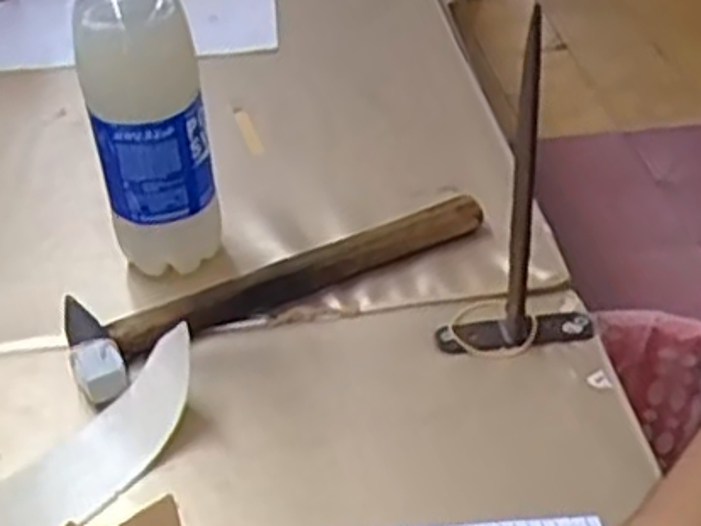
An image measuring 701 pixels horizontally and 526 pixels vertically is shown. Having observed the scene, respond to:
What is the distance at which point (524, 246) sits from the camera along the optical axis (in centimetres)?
50.7

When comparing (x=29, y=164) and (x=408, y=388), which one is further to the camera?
(x=29, y=164)

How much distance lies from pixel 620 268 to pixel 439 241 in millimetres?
1197

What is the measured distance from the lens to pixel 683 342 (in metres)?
1.092

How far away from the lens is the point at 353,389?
521mm

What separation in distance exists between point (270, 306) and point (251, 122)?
23.5cm

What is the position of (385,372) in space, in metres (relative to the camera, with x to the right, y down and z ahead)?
(0.018, 0.057, 0.528)

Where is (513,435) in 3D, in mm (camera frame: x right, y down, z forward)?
(79, 84, 499)

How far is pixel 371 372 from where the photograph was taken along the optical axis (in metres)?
0.528

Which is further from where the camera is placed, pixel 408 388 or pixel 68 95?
pixel 68 95

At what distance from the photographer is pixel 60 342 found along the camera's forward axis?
564mm

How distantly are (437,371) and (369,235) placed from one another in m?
0.100

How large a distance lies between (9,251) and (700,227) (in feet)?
4.770

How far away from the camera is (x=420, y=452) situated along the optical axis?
490 millimetres

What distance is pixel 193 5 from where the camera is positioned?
877 millimetres

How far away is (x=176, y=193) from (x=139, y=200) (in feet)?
0.073

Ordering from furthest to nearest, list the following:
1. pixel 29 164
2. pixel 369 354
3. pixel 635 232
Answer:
pixel 635 232
pixel 29 164
pixel 369 354

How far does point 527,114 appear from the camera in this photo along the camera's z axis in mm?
459

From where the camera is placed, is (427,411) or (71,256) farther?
(71,256)

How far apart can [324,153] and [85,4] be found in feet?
0.738

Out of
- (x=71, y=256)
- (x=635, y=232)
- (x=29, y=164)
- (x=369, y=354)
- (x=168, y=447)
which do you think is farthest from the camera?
(x=635, y=232)

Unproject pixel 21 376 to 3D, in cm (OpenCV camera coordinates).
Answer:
(-17.6, 6.1, 52.7)

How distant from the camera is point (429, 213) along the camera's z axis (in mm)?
602
